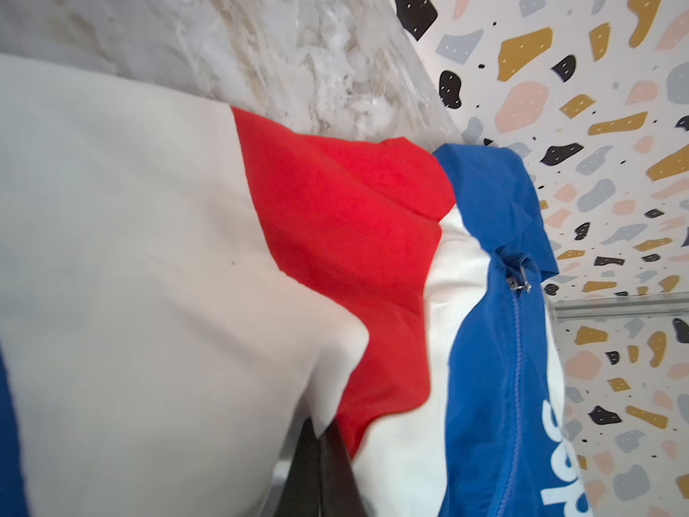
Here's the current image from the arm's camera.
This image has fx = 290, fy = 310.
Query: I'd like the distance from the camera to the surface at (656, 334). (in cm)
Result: 60.4 cm.
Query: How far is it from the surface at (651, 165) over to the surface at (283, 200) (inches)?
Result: 20.3 in.
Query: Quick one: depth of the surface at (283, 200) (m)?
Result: 0.129 m.
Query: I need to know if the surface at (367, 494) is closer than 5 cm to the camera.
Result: No.
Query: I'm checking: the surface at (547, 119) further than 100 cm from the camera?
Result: No.
